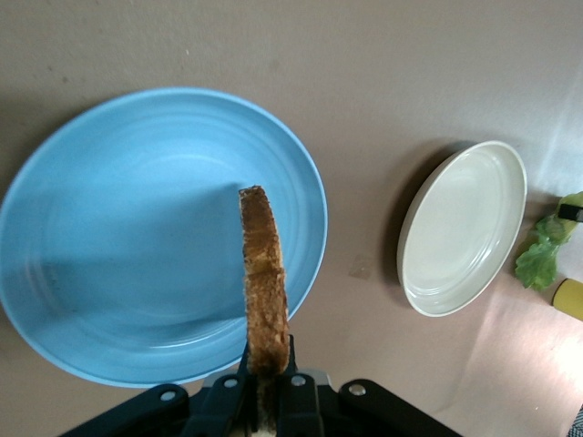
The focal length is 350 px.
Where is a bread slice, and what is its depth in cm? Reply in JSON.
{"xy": [266, 299], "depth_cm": 12.2}
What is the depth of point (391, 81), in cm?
29.6
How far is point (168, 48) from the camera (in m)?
0.205
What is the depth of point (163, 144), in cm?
21.4
